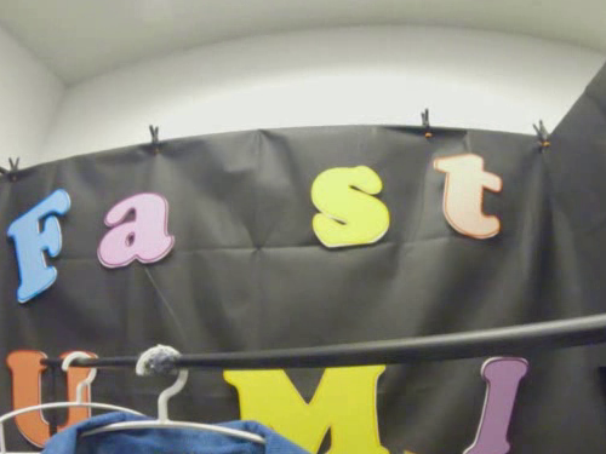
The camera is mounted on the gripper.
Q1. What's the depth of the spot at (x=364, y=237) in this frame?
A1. The spot at (x=364, y=237) sits about 38.7in away.

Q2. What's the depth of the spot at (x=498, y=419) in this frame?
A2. The spot at (x=498, y=419) sits about 29.0in away.

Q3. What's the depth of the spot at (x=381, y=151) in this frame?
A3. The spot at (x=381, y=151) sits about 45.5in away.

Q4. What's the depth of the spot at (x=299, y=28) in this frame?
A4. The spot at (x=299, y=28) sits about 92.0in away.

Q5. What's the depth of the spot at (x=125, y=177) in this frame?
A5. The spot at (x=125, y=177) sits about 42.9in away.

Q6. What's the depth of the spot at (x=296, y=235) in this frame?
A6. The spot at (x=296, y=235) sits about 39.1in away.

